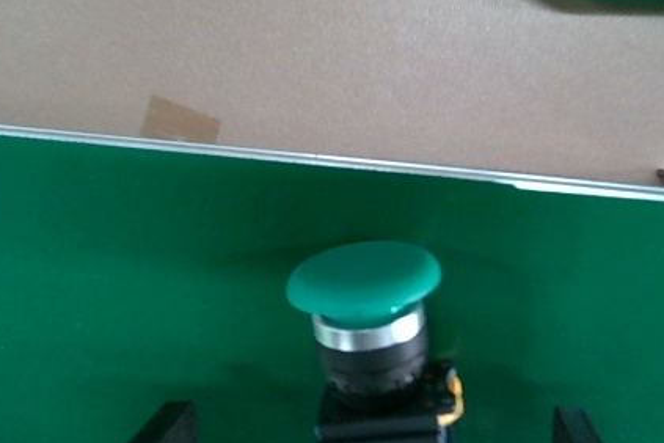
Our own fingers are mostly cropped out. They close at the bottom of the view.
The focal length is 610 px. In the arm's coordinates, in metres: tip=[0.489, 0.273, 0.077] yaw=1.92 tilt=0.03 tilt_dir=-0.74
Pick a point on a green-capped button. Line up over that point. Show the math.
Green-capped button: pixel (366, 357)
Where the gripper would land: (379, 421)
Gap right in the picture ~ -0.002 m
Gap up in the picture ~ 0.022 m
Picture right, in the arm's axes = (cos(yaw), sin(yaw)) = (cos(1.92), sin(1.92)) = (-0.342, 0.940)
Picture up, in the arm's axes = (-sin(yaw), cos(yaw)) = (-0.940, -0.342)
Move = gap right * picture right + gap up * picture up = -0.002 * (-0.342, 0.940) + 0.022 * (-0.940, -0.342) = (-0.020, -0.009) m
Target = tip + move = (0.489, 0.273) + (-0.020, -0.009) = (0.469, 0.264) m
Length of the move = sqrt((-0.020)**2 + (-0.009)**2) = 0.022 m
Lined up already (within 0.02 m)? 0.022 >= 0.02, so no
